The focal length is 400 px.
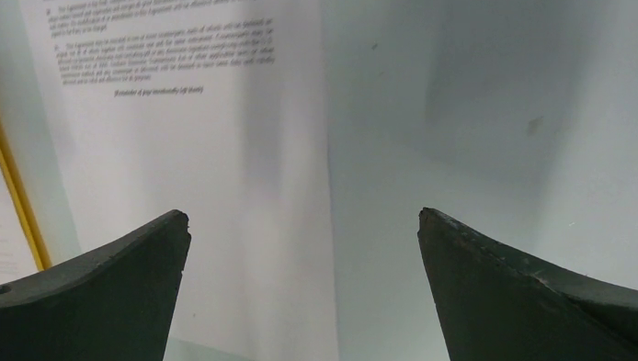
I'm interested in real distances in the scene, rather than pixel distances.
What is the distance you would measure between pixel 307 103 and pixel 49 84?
0.619ft

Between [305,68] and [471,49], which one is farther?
[305,68]

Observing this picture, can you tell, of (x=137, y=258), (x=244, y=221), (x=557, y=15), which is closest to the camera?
(x=137, y=258)

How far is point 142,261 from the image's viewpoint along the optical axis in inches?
4.16

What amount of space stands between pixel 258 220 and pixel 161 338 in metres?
0.104

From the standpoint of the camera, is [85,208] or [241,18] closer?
[241,18]

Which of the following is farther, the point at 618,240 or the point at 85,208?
the point at 85,208

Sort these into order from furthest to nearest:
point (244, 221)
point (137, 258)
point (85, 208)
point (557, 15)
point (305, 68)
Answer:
point (85, 208)
point (244, 221)
point (305, 68)
point (557, 15)
point (137, 258)

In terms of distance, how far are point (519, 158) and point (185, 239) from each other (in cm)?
13.4

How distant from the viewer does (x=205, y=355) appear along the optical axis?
0.274 m

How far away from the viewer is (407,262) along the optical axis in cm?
19.3

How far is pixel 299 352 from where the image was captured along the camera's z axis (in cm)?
23.9

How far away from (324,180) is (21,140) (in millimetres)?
243

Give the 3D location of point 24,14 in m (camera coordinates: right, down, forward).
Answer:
(-0.190, -0.107, 0.242)

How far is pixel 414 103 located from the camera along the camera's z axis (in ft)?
0.552

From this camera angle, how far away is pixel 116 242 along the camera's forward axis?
0.351 feet

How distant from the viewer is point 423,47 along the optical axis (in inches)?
6.30

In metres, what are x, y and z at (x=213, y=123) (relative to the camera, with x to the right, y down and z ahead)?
(-0.057, -0.031, 0.211)

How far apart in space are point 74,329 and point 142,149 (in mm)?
181

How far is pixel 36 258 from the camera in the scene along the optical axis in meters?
0.317

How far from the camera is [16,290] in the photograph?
0.239 ft

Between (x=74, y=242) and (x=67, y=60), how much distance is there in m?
0.139

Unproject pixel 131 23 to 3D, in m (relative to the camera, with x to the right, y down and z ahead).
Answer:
(-0.105, -0.087, 0.213)
